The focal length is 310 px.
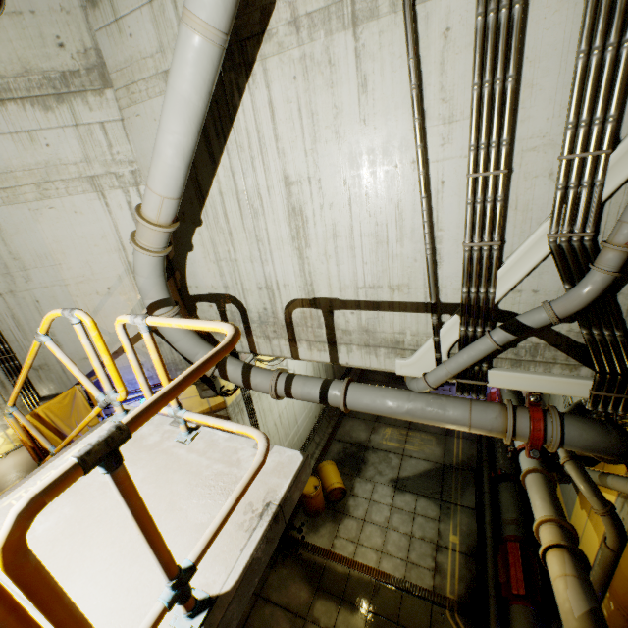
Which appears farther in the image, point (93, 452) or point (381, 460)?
point (381, 460)

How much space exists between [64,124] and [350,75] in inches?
201

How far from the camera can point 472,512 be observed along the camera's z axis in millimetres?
10172

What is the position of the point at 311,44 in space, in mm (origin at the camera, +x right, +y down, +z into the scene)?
(-31, -3448, 4020)

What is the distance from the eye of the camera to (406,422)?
14094 millimetres

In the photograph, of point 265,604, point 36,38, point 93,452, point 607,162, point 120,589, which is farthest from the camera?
point 265,604

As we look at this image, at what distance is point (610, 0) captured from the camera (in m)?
2.83

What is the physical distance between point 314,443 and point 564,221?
12.2 metres

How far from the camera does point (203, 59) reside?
11.4 ft

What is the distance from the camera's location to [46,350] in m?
6.90

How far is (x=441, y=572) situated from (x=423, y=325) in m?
8.26

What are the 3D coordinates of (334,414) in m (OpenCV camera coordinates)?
(0.97, 4.83, 15.09)

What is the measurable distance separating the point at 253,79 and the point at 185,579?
553 centimetres

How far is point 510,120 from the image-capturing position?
345cm

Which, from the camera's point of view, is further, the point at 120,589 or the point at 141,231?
the point at 141,231

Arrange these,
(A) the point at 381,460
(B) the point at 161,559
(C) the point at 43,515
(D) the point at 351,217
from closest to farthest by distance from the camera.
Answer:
(B) the point at 161,559 → (C) the point at 43,515 → (D) the point at 351,217 → (A) the point at 381,460

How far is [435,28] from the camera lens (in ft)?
11.4

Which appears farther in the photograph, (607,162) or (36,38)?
(36,38)

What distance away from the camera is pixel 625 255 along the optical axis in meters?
3.35

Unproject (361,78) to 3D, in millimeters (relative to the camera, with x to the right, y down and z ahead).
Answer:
(599, -2971, 3953)

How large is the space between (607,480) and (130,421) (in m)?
6.97

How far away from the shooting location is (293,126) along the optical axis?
4523 millimetres

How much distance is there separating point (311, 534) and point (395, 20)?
12.5 meters
